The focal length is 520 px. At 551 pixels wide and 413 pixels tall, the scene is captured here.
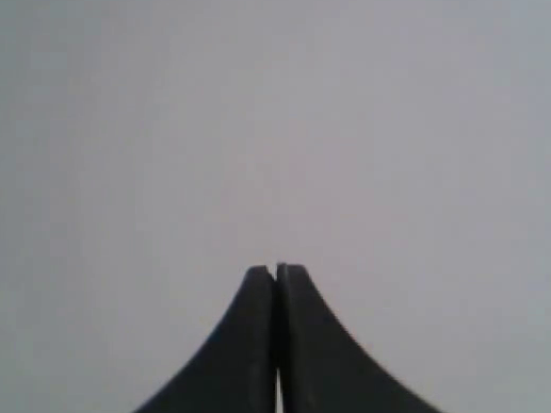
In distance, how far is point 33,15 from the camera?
1.573 ft

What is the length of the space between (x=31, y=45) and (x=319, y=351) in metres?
0.498

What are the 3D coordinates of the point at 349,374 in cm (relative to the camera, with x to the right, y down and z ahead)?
(1.0, 2.4, 7.7)

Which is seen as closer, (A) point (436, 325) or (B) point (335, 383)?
(B) point (335, 383)

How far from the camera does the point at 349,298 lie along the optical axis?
0.500m

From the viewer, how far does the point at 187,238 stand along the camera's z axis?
50.6 centimetres

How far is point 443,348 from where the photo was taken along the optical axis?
1.632 ft

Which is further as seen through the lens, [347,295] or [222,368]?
[347,295]

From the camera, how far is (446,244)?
0.487 meters

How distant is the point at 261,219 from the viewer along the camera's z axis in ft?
1.633

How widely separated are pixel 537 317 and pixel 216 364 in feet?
1.578

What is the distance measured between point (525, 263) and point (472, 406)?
0.139 meters

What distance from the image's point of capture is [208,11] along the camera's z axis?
0.473 metres

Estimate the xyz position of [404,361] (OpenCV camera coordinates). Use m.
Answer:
(0.119, 0.142, 0.502)

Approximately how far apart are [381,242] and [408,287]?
49mm

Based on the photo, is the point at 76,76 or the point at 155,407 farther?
the point at 76,76

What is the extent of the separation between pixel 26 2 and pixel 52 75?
0.071m

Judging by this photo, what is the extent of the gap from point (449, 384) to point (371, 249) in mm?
141

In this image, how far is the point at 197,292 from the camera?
1.677ft

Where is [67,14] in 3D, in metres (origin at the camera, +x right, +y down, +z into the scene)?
(-0.194, -0.179, 0.477)

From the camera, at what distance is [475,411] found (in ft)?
1.645
